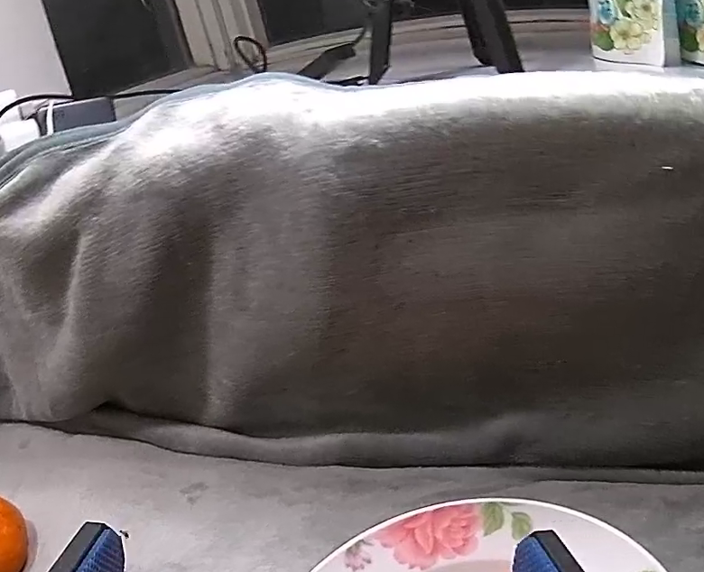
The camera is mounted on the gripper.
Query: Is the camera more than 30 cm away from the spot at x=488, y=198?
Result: no
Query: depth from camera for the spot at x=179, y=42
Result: approx. 97.3 cm
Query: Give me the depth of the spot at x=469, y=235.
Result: approx. 23.7 cm
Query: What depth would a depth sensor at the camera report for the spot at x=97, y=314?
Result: approx. 31.3 cm
